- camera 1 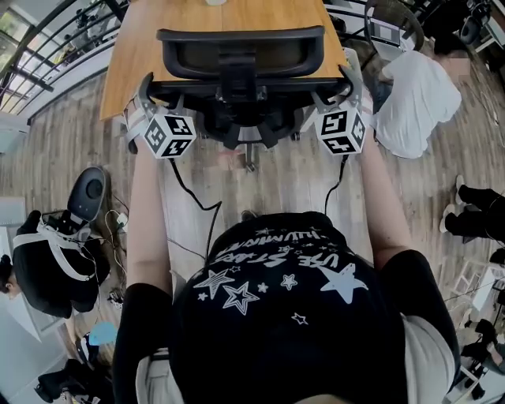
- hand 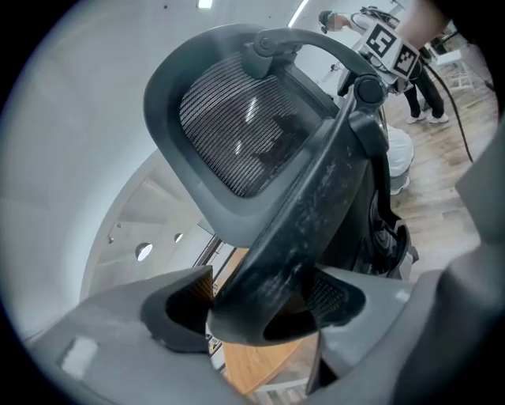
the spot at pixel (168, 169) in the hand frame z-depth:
3.65 m.
